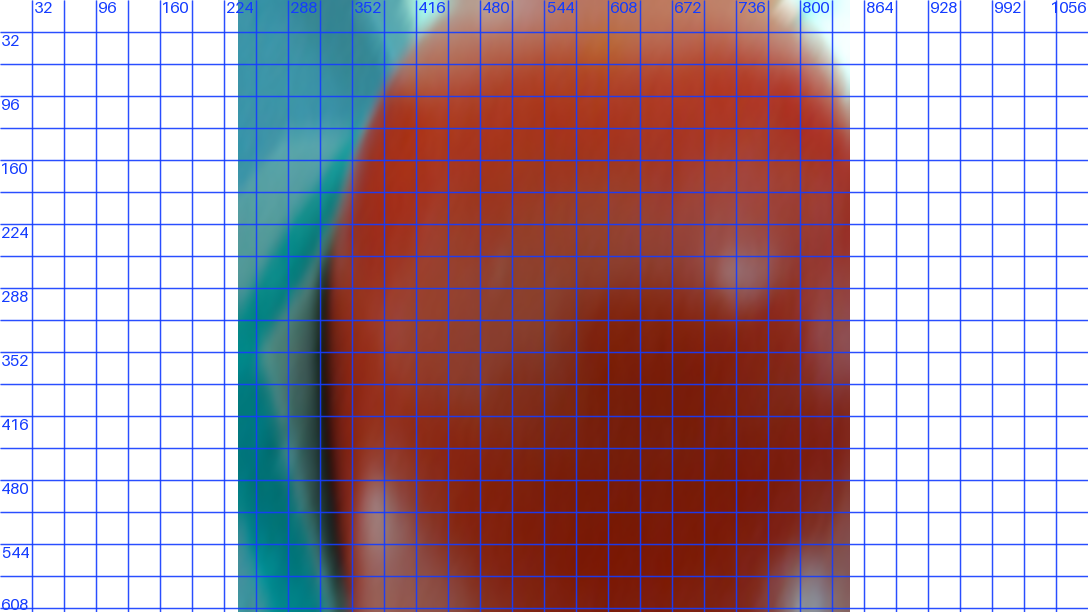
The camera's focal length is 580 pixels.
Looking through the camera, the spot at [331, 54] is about 20.1 centimeters away.
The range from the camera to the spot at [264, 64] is 20.3 centimeters.
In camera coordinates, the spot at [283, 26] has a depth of 19.8 centimeters.
